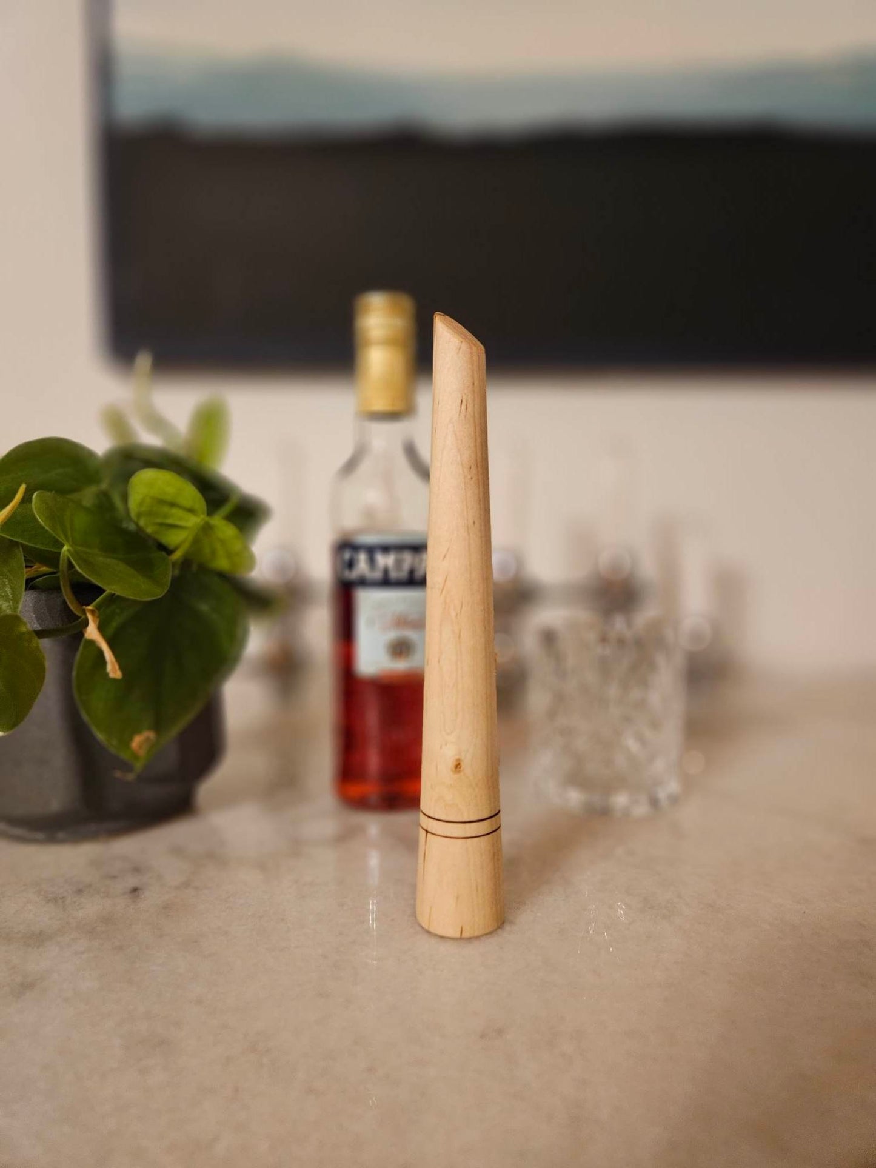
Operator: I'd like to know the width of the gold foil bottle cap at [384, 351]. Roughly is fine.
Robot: 1 inch
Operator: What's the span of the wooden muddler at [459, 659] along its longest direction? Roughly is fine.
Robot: 9 inches
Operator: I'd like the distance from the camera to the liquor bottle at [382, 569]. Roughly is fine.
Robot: 20 inches
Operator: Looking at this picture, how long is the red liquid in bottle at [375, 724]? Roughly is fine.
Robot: 5 inches
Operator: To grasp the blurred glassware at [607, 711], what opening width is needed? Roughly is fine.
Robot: 3 inches
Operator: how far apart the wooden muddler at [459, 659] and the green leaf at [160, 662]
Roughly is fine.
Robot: 5 inches
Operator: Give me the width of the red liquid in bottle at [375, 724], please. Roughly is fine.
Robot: 2 inches
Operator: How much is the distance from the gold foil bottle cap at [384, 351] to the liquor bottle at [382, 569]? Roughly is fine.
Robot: 4 inches
